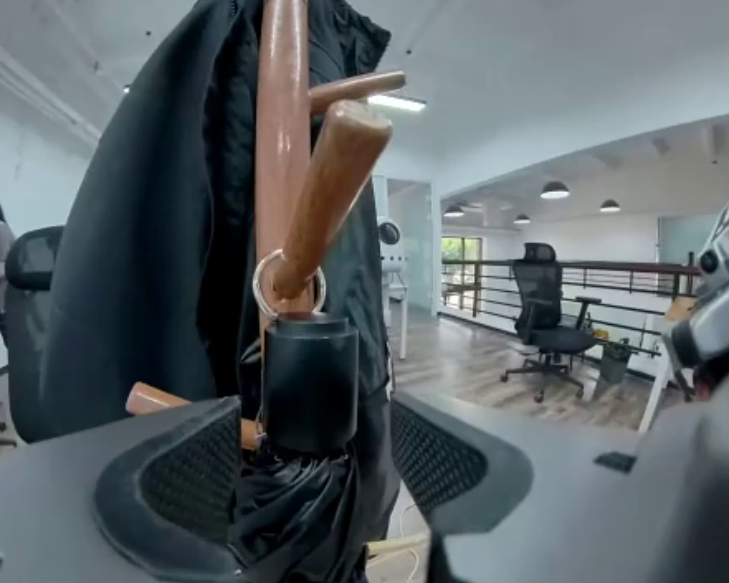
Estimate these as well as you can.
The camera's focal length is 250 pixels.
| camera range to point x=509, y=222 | 442.8 cm. |
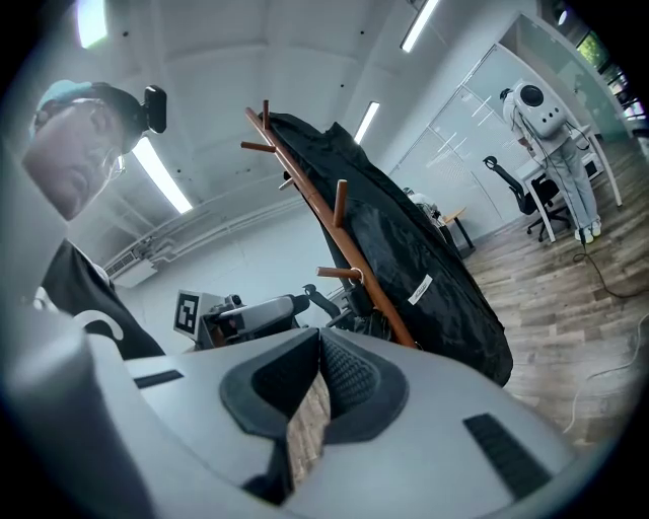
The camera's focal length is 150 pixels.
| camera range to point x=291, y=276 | 298.1 cm. |
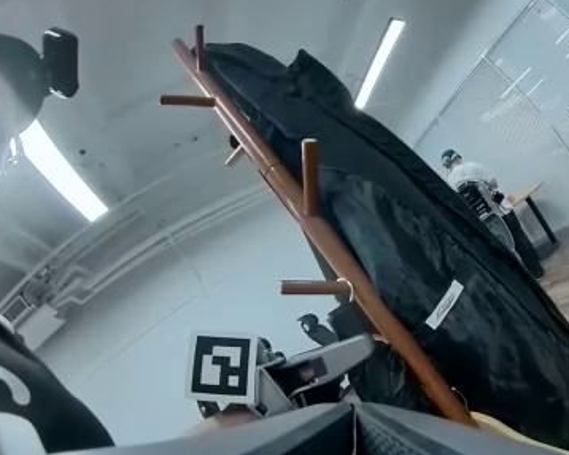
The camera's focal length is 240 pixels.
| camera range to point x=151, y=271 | 309.9 cm. |
